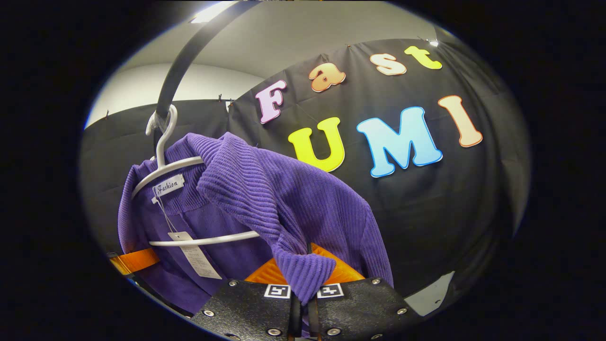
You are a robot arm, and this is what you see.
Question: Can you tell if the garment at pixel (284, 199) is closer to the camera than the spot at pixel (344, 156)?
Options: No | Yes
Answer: Yes

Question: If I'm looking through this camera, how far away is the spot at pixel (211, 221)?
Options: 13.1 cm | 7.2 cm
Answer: 13.1 cm

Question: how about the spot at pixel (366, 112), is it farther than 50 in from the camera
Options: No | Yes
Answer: No

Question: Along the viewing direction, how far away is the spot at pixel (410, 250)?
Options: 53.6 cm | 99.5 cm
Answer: 53.6 cm

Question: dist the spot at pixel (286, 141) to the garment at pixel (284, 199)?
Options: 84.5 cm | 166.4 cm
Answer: 84.5 cm

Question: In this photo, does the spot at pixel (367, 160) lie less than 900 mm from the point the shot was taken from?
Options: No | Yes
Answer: Yes

